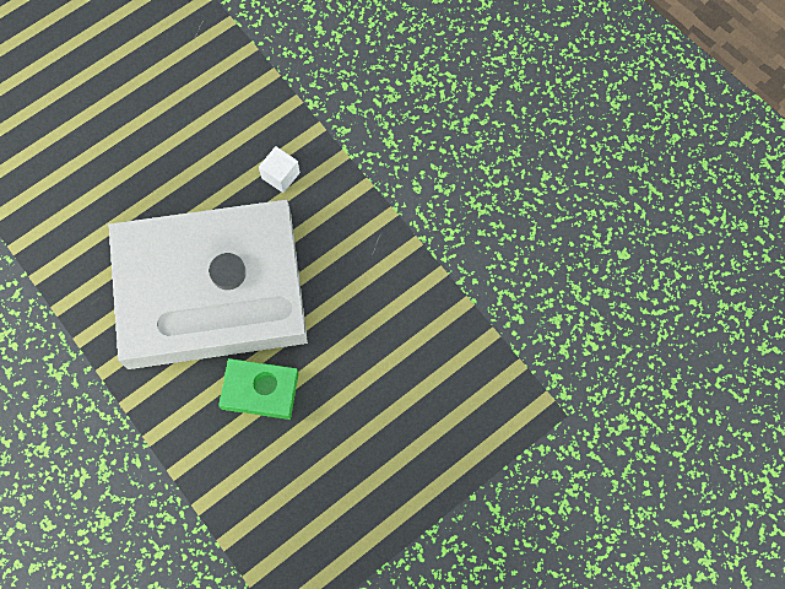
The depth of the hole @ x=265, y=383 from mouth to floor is 13 mm.
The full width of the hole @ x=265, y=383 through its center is 21 mm.
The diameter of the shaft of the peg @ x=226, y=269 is 32 mm.
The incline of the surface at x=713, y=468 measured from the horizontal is 0°.
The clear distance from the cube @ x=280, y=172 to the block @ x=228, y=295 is 22 mm.
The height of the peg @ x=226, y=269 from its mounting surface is 10 mm.
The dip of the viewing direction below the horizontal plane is 72°.
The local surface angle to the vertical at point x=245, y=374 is 90°.
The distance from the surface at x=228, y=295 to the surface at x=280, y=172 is 129 mm.
